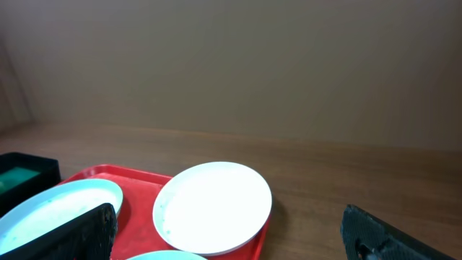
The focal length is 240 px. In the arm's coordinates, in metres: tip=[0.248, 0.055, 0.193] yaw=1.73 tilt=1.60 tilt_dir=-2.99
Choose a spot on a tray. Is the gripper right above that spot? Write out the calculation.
Tray: pixel (138, 240)
Where the gripper would land: below the picture
Offset right in the picture ≈ -0.139 m
Offset up in the picture ≈ 0.172 m
Picture right, in the arm's axes = (cos(yaw), sin(yaw)) = (cos(1.73), sin(1.73)) = (-0.159, 0.987)
Picture up, in the arm's axes = (-sin(yaw), cos(yaw)) = (-0.987, -0.159)
Move = offset right × picture right + offset up × picture up = -0.139 × (-0.159, 0.987) + 0.172 × (-0.987, -0.159) = (-0.148, -0.165) m
Target = tip + move = (0.248, 0.055) + (-0.148, -0.165) = (0.100, -0.110) m
Length of the move = √((-0.148)² + (-0.165)²) = 0.222 m
Lined up (within 0.02 m)? 0.222 ≥ 0.02, so no
